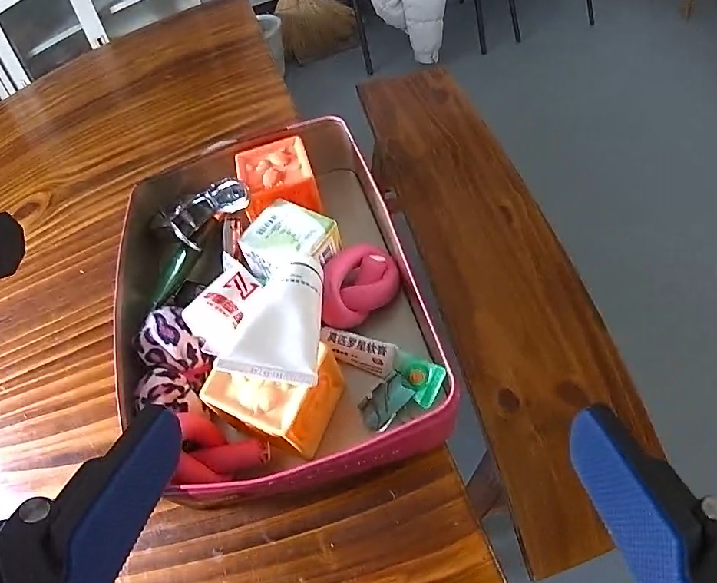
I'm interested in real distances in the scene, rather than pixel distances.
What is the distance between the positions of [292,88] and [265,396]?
1.820 meters

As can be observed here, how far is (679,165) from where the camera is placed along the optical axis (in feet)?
4.315

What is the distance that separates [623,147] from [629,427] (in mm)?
1240

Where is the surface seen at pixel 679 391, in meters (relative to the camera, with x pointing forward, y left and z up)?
(0.951, -0.783, -0.255)

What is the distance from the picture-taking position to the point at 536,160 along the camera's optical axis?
1411 millimetres

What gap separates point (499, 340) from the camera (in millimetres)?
616

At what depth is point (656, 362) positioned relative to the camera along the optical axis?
3.284 feet

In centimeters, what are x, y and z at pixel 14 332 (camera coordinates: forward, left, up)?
(35.1, 31.8, -4.2)

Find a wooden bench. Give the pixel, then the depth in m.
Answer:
(485, 286), 0.665 m

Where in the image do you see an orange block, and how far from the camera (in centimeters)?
(282, 174), 32.5 centimeters

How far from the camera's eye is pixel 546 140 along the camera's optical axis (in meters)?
1.453

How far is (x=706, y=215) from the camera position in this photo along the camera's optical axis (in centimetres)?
119.5

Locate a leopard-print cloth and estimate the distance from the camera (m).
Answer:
(166, 351), 0.266 m

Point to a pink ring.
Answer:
[358, 286]

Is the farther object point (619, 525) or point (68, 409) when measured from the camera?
point (68, 409)

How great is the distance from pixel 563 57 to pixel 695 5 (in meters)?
1.467

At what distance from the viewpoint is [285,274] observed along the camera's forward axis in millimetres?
257

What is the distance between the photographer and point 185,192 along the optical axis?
1.197 ft

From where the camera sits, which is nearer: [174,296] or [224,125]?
[174,296]

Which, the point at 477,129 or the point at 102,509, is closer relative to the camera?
the point at 102,509

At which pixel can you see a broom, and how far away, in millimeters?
(308, 9), 1753 millimeters

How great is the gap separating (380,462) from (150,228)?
0.807ft

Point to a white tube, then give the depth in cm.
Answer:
(282,324), 22.4 cm
